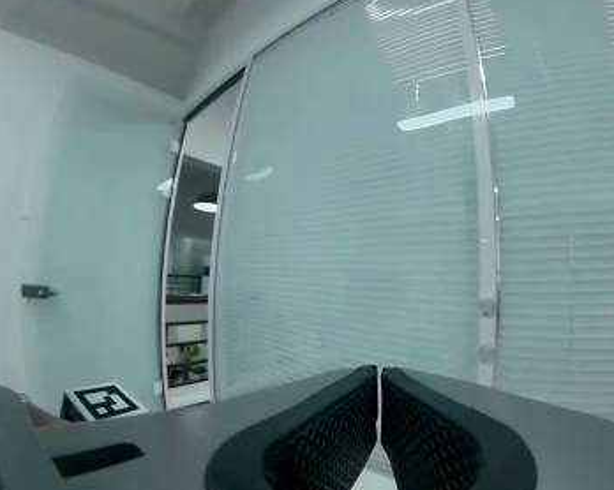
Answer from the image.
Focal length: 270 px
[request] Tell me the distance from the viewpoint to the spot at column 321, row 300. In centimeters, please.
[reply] Roughly 77.7 centimeters.
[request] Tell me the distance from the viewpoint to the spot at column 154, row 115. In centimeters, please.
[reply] Roughly 182.5 centimeters.
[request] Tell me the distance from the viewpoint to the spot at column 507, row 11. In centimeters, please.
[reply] Roughly 43.3 centimeters.
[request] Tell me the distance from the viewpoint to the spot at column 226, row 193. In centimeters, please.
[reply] Roughly 123.2 centimeters.
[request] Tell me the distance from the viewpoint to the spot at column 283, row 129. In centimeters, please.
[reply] Roughly 100.0 centimeters.
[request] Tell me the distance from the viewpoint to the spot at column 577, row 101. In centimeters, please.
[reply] Roughly 33.0 centimeters.
